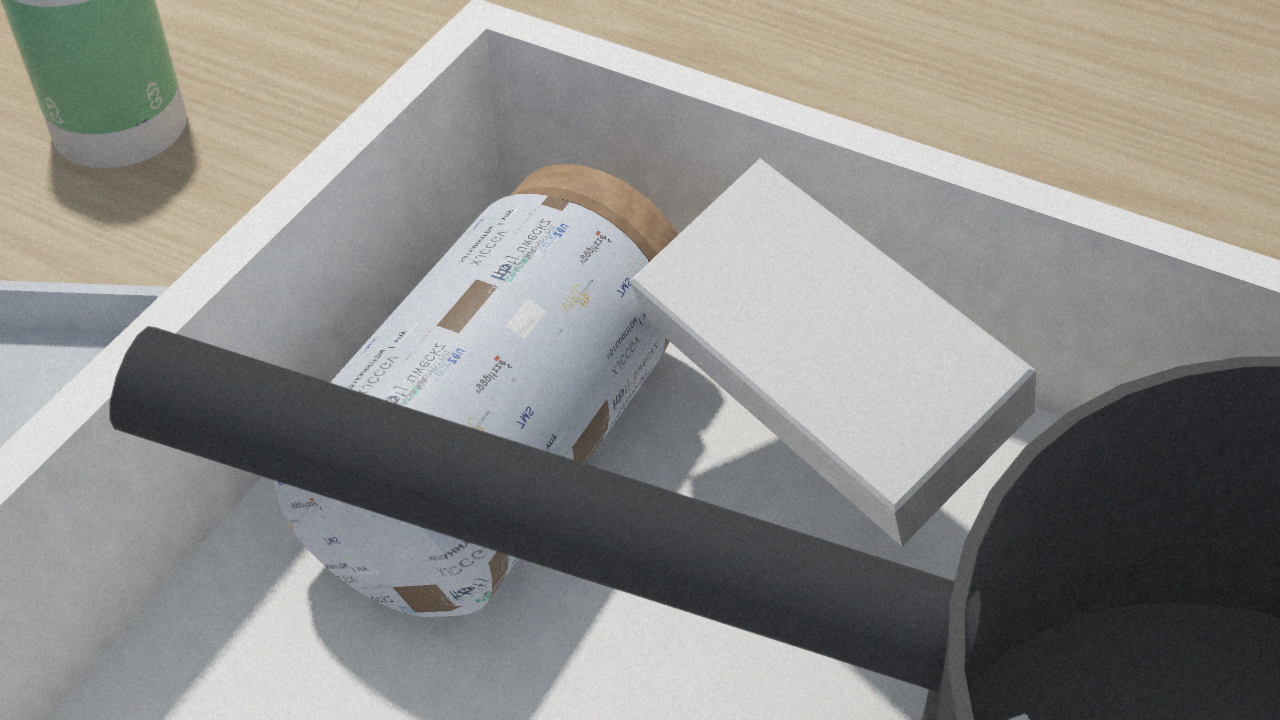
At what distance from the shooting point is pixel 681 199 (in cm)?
45.7

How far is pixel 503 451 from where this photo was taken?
289mm

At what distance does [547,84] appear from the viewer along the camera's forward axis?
0.452 meters

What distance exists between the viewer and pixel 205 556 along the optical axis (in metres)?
0.406

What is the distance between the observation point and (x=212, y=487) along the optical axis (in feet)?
1.324

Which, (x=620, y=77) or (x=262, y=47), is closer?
(x=620, y=77)

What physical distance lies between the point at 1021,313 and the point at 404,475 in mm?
208

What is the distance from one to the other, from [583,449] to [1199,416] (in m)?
0.151

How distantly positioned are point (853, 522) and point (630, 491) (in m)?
0.142

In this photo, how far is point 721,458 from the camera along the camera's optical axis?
430 millimetres

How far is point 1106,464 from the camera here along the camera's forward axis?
34.0cm

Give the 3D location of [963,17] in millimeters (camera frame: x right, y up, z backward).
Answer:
(126, 134, -581)

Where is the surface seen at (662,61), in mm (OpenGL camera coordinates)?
(7, 88, -438)

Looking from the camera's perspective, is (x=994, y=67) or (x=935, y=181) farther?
(x=994, y=67)

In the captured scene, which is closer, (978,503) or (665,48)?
(978,503)

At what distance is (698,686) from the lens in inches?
14.98

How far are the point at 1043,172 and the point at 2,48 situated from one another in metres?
0.389
